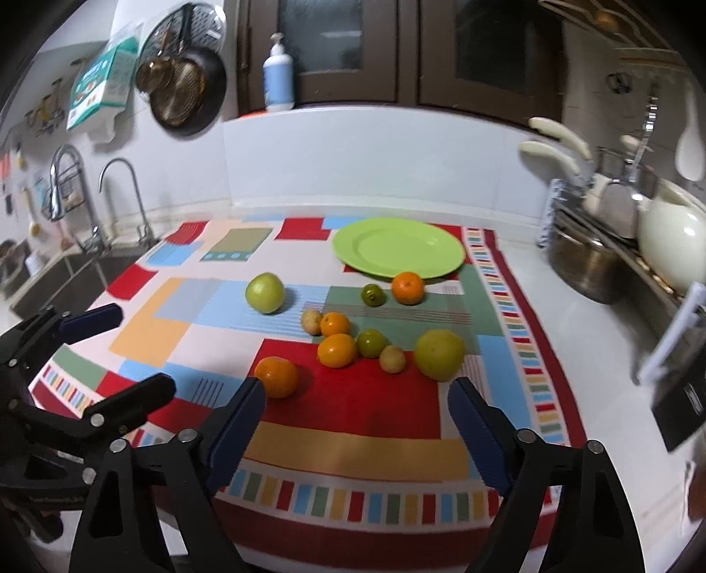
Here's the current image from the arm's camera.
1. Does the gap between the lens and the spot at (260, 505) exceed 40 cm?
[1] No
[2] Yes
1
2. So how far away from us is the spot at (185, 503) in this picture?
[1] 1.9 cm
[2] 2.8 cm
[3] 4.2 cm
3
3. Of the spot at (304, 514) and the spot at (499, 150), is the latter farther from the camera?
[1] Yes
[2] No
1
